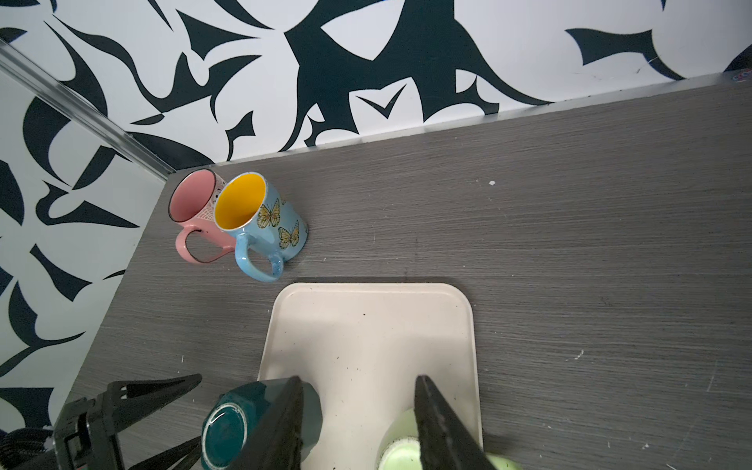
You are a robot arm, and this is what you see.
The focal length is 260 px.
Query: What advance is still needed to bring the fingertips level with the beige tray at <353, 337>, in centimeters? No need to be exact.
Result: 19 cm
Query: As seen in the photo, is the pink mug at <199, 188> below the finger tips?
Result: no
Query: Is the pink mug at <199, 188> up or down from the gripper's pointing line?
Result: down
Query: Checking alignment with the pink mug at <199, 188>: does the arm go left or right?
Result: left
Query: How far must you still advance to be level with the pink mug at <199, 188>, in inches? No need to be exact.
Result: 14 in
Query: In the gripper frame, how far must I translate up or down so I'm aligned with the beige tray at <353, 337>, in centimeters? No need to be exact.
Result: down: 17 cm
